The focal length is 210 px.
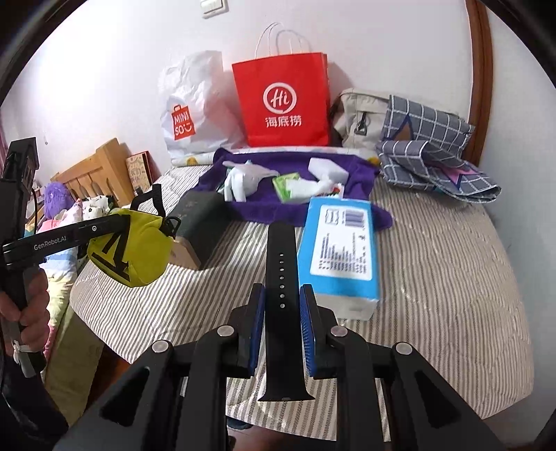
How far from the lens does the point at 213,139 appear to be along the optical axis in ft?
1.751

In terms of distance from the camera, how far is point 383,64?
15.91 inches

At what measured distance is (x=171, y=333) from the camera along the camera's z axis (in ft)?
0.775

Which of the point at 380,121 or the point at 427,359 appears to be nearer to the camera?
the point at 427,359

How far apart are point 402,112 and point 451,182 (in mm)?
190

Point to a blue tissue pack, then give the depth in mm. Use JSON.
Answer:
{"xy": [339, 250], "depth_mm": 229}

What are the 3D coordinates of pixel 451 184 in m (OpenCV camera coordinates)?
(0.334, -0.103, 0.316)

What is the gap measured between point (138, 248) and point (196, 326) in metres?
0.140

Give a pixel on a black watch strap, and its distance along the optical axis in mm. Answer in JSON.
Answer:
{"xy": [281, 278], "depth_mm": 131}

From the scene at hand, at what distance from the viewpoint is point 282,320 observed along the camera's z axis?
111mm

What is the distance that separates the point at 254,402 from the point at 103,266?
0.688ft

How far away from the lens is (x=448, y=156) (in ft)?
0.953

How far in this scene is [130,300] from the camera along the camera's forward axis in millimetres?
276

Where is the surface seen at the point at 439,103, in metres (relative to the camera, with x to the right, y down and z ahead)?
(0.478, -0.402, 0.423)

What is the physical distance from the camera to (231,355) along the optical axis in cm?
7.0

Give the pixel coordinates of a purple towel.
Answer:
(302, 208)

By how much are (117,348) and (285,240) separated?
30.6 centimetres

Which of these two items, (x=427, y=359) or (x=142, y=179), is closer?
(x=427, y=359)

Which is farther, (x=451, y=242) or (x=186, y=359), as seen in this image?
(x=451, y=242)

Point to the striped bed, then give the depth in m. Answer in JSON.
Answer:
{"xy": [452, 278], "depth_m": 0.240}

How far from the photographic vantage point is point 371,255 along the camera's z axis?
0.219 meters
